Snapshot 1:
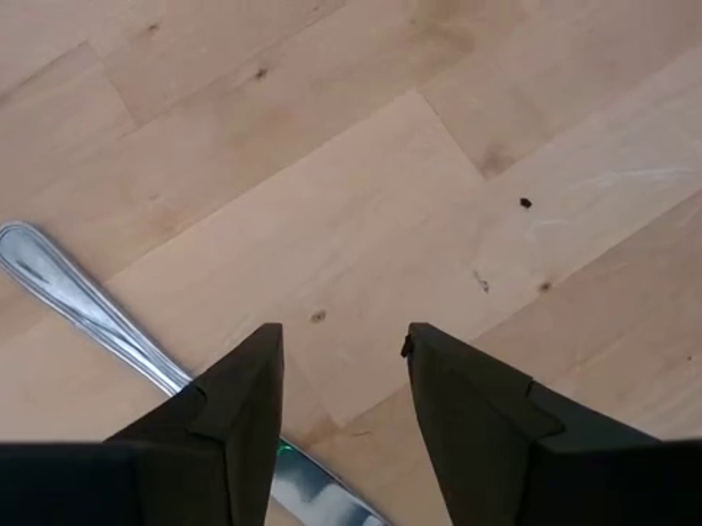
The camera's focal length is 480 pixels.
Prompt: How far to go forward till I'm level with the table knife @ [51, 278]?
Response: ~7.1 centimeters

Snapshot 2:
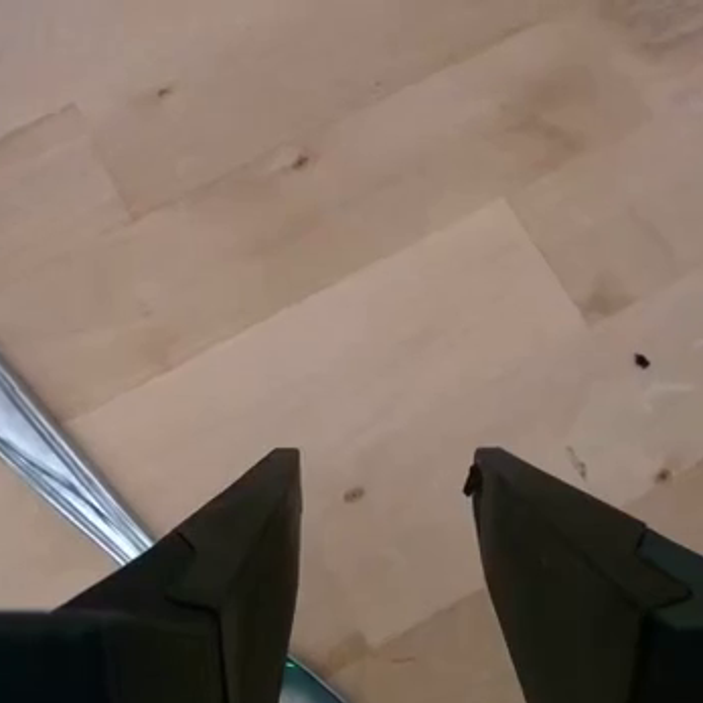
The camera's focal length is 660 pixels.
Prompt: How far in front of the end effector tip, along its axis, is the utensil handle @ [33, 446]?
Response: ~6.8 centimeters

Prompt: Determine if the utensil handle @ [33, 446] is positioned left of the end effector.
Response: yes

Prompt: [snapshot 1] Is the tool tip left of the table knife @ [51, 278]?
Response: no

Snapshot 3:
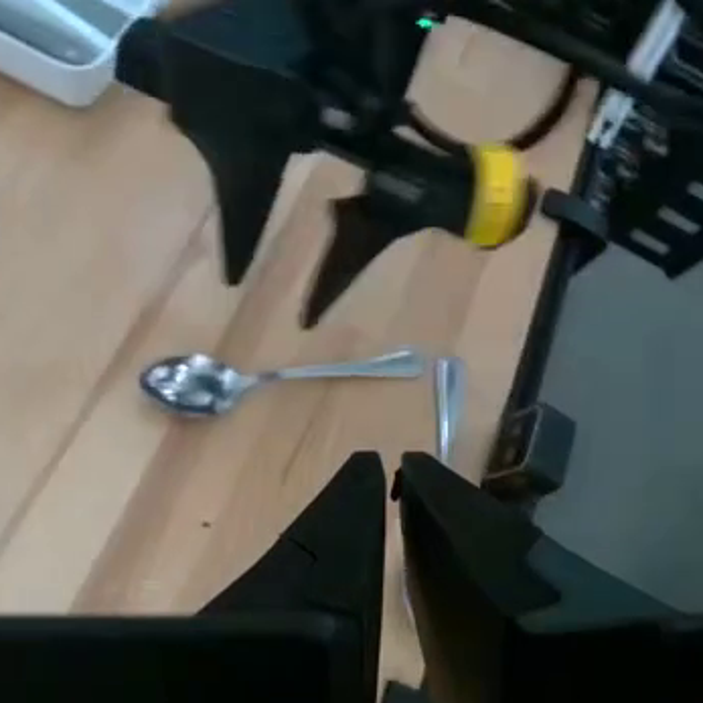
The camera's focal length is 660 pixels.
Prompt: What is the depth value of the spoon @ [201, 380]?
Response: ~37.1 centimeters

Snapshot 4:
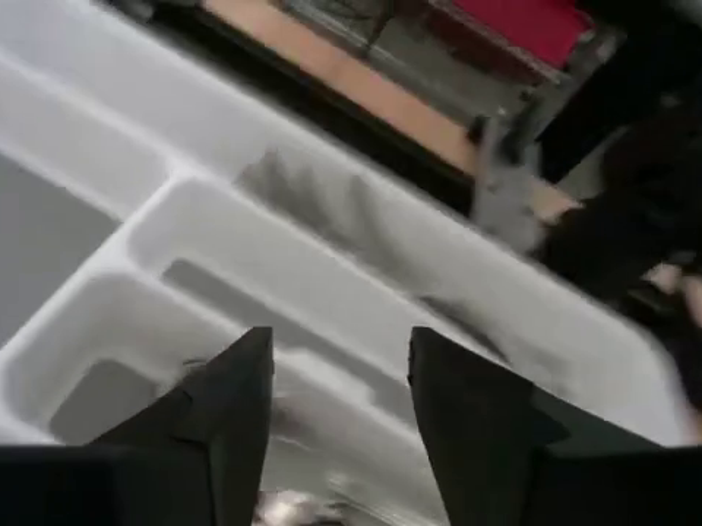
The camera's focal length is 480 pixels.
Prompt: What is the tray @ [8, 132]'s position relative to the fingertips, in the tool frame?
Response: left 13.9 centimeters, up 4.1 centimeters, forward 11.5 centimeters

